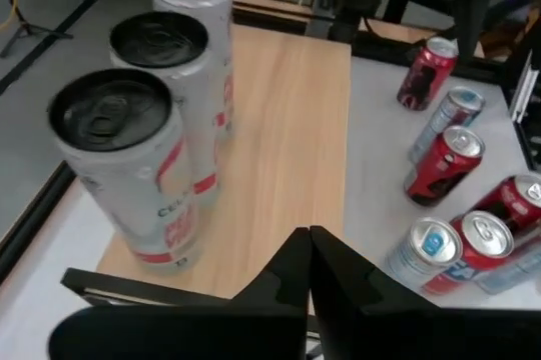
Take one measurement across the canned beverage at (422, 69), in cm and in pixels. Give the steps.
Physical size ≈ 6.1 cm
Endpoints: (412, 63), (442, 82)
Size in the image = √((442 - 412)² + (82 - 63)²) = 36 px
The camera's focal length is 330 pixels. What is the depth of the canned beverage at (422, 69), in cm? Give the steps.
Distance = focal length × physical size / size in the image = 330 × 6.1 / 36 = 55.9 cm
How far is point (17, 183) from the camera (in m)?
1.405
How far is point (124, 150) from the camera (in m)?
0.136
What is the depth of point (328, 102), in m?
0.396
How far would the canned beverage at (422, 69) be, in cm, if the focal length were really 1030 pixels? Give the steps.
Distance = focal length × physical size / size in the image = 1030 × 6.1 / 36 = 174.5 cm
